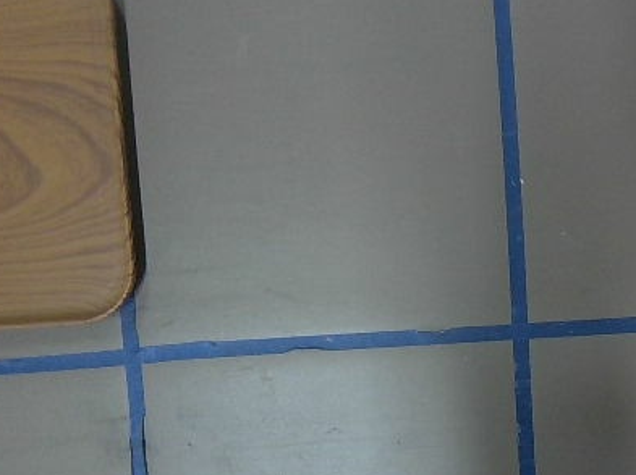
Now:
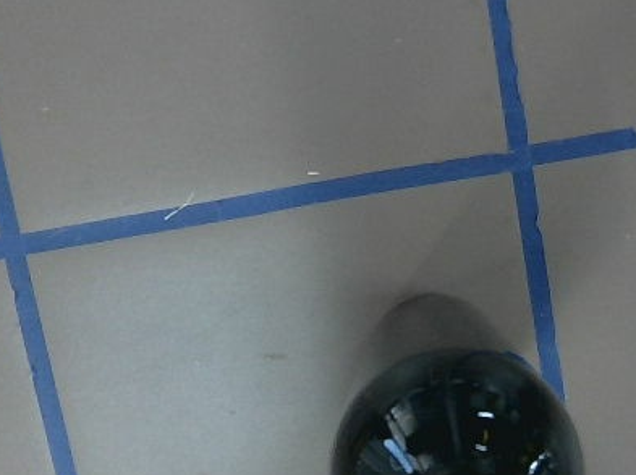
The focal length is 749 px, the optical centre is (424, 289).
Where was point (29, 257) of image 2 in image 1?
[531, 341]
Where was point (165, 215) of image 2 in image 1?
out of view
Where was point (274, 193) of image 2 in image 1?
out of view
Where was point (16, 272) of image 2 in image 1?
[520, 350]
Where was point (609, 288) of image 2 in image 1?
out of view
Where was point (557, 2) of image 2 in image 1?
out of view
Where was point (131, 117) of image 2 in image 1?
[626, 246]
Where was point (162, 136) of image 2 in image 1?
out of view
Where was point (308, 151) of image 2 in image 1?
out of view
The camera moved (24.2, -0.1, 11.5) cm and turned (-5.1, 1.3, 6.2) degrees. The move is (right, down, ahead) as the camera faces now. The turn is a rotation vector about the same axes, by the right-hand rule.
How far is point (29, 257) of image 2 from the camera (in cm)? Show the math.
Match in image 1: (531, 341)
Lens distortion: small
Corrected for the turn = (531, 341) rotated by (5.1, -1.3, -6.2) degrees = (515, 263)
Disparity in x = 515 - 29 = 486 px
Pixels from centre = 515 - 424 = 91 px
Depth = (focal length * move right - pixels from centre * move ahead) / disparity = (749 * 24.2 - 91 * 11.5) / 486 = (18125.8 - 1046.5) / 486 = 17079.3 / 486 = 35.1 cm
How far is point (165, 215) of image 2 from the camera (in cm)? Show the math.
Match in image 1: out of view, so can't triangulate
Depth by eye ≈ 35.0 cm
